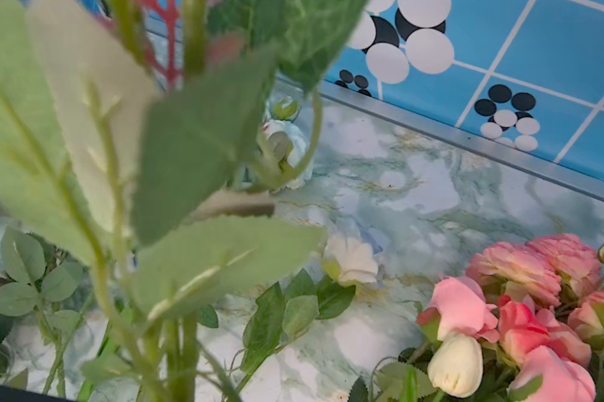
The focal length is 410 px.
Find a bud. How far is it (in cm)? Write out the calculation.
Pixel: (456, 363)
Opposite edges: (445, 392), (472, 338)
Span in the image = √((472 − 445)² + (392 − 338)²) = 60 px
Real span ≈ 4.3 cm
Distance = focal length × real span ÷ span in the image = 410 × 4.3 ÷ 60 = 29.4 cm
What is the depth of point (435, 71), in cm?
47.9
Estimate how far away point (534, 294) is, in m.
0.366
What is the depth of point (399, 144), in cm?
50.0
